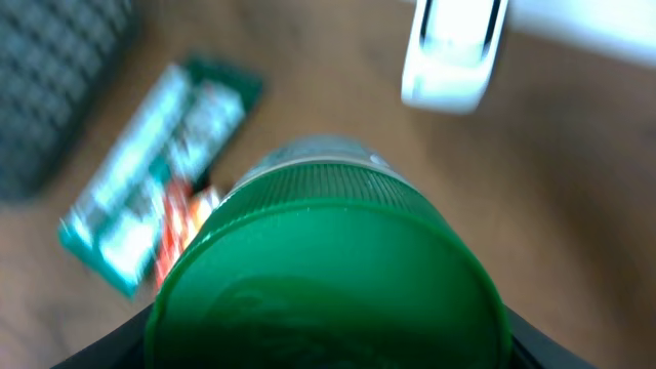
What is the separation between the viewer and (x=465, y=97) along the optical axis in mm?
361

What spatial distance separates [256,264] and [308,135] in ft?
1.220

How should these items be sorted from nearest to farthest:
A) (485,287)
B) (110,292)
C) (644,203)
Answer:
1. (485,287)
2. (644,203)
3. (110,292)

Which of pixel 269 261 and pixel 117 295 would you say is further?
pixel 117 295

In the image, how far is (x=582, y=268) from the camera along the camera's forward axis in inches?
13.73

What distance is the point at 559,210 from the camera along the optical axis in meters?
0.366

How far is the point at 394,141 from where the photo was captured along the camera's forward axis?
0.409 metres

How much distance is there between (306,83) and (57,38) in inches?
11.19

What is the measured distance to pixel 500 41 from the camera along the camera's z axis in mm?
426

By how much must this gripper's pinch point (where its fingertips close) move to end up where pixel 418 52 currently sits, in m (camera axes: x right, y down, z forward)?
(0.102, -0.176, 0.265)

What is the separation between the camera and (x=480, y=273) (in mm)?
60

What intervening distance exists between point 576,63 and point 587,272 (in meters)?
0.251

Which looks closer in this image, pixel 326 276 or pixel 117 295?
pixel 326 276

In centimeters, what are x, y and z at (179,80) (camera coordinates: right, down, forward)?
(-20.3, -14.4, 46.3)

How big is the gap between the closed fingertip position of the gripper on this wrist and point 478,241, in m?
0.324

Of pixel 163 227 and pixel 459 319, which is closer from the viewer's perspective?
pixel 459 319

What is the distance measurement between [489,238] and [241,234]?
37.0 cm

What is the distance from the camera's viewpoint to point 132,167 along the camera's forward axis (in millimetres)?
429

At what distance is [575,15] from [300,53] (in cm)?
32.6

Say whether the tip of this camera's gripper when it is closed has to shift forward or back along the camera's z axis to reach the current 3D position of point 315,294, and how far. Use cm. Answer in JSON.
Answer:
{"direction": "back", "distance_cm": 3.4}

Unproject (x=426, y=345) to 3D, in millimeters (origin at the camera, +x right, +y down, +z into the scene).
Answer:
(19, 31, 63)

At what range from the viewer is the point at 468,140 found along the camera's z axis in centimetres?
39.8

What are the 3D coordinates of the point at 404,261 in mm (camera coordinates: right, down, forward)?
(14, 14, 61)

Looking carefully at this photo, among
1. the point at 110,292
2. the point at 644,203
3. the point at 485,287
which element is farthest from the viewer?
the point at 110,292

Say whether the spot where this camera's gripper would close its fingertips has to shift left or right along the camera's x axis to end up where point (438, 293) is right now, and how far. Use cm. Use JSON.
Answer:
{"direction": "right", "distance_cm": 2.1}

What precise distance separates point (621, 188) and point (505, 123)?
0.139 m

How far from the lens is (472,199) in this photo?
38.1cm
